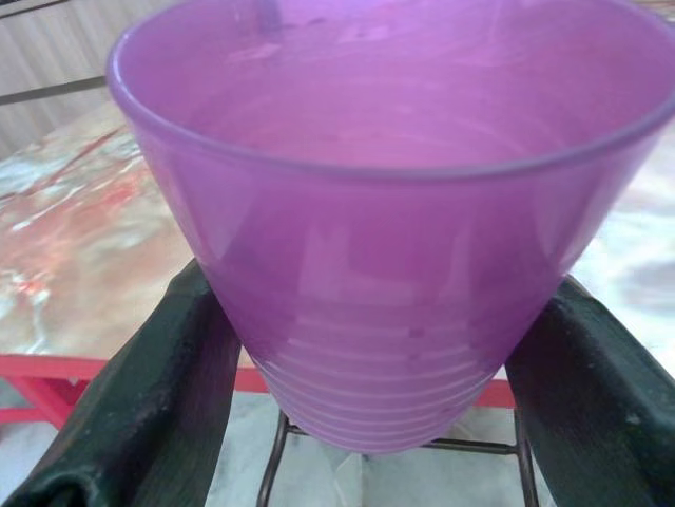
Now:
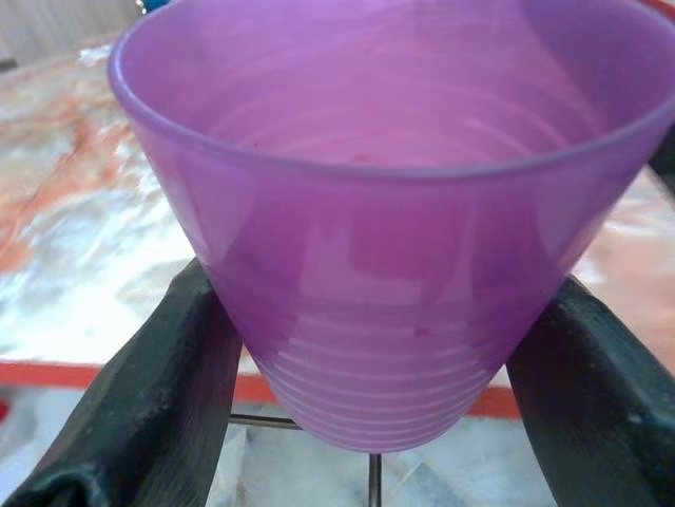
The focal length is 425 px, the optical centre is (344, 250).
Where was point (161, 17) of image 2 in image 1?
moved
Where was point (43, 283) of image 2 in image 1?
hidden
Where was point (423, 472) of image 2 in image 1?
hidden
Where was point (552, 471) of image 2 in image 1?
on the gripper
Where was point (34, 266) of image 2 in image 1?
hidden
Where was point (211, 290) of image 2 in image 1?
on the gripper
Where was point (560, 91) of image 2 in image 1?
moved
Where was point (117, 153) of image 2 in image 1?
hidden
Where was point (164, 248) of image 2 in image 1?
hidden
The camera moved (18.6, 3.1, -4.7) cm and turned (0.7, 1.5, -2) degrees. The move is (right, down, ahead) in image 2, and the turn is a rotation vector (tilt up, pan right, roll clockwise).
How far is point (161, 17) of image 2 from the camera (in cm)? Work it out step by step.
Match in image 1: it moved, so can't triangulate
Depth ≈ 6.2 cm
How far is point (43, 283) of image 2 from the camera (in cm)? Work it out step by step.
Match in image 1: hidden, so can't triangulate
Depth ≈ 21.3 cm
